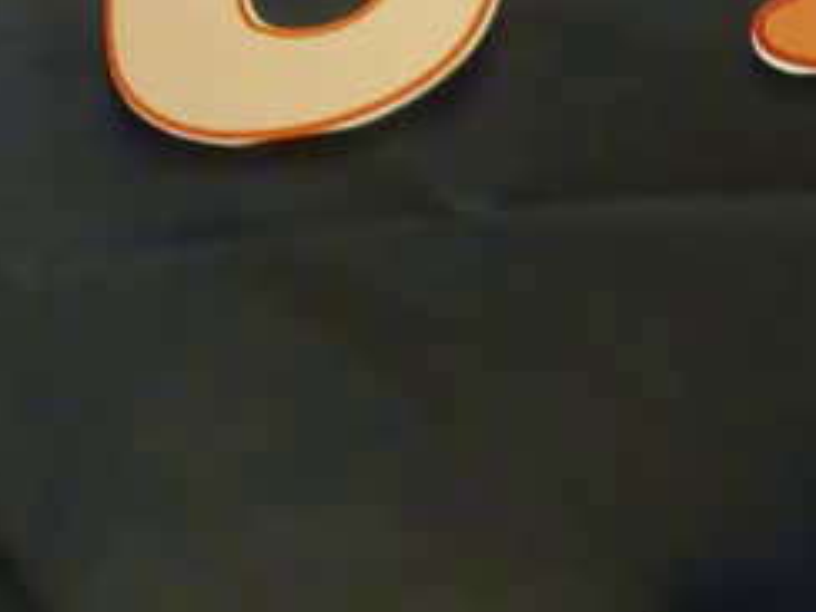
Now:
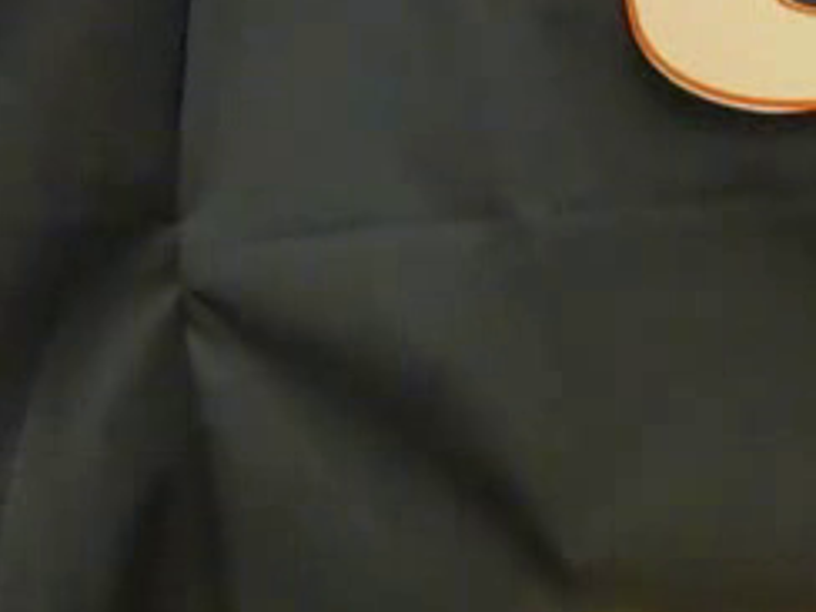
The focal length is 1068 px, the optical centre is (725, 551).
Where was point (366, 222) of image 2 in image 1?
out of view
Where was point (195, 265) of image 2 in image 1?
out of view
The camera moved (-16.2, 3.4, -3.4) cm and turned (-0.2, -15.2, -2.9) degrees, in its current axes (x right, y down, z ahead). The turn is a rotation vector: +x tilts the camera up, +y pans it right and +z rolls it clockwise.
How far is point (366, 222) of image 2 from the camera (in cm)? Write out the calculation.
Match in image 1: out of view, so can't triangulate
Estimated depth: about 70.0 cm
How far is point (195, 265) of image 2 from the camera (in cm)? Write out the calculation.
Match in image 1: out of view, so can't triangulate
Estimated depth: about 67.2 cm
